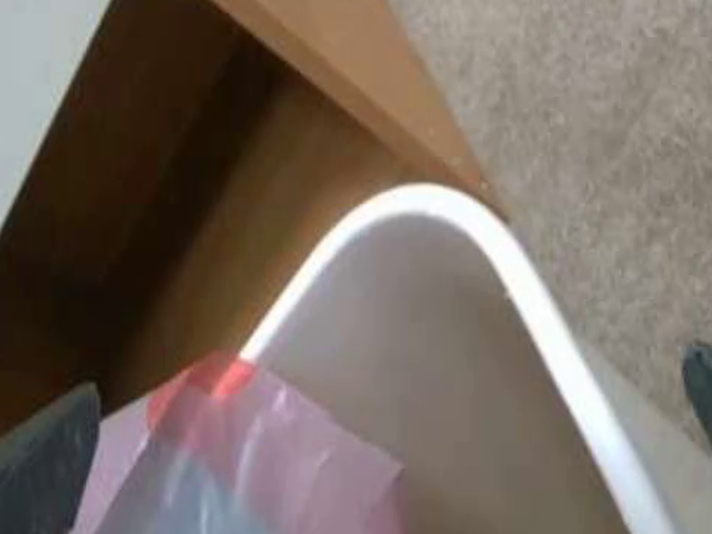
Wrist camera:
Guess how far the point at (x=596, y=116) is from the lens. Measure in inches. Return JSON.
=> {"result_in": 19.1}
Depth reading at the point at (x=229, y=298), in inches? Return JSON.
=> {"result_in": 24.0}
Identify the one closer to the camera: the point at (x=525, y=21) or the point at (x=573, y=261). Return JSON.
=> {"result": "point at (x=573, y=261)"}
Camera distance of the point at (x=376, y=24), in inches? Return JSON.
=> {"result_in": 22.6}
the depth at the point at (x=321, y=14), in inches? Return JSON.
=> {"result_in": 18.4}
